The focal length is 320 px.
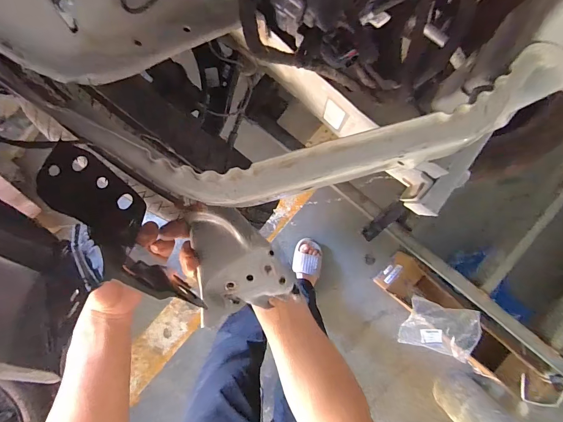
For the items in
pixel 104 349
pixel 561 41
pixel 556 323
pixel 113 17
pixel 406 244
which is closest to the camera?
pixel 561 41

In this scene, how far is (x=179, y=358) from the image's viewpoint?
1267 millimetres

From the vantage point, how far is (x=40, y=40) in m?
0.236

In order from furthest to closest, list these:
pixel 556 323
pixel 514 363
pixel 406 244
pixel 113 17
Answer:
pixel 514 363
pixel 556 323
pixel 406 244
pixel 113 17

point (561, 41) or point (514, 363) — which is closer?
point (561, 41)

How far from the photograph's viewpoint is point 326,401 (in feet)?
1.249

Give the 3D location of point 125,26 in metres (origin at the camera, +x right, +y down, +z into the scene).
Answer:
(-0.134, -0.159, 0.278)

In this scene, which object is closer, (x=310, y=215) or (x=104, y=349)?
(x=104, y=349)

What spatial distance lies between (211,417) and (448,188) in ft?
1.916

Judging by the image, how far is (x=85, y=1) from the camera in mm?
248

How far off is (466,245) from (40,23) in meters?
1.222

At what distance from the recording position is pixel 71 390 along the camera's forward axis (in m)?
0.337

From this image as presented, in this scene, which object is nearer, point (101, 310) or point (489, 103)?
point (489, 103)

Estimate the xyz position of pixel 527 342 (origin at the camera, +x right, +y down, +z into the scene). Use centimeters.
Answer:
(77.7, 41.7, 101.0)

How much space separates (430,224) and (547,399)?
0.839 metres

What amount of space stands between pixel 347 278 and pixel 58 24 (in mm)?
1230

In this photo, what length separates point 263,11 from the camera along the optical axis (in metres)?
0.375

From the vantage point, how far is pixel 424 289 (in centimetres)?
111.1

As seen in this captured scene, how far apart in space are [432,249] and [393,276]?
21.9cm

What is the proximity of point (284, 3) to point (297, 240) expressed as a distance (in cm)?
92.7

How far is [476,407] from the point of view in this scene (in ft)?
3.431

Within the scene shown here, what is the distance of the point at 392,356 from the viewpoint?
1.256m

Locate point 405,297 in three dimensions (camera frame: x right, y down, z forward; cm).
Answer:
(43.2, 30.2, 111.4)
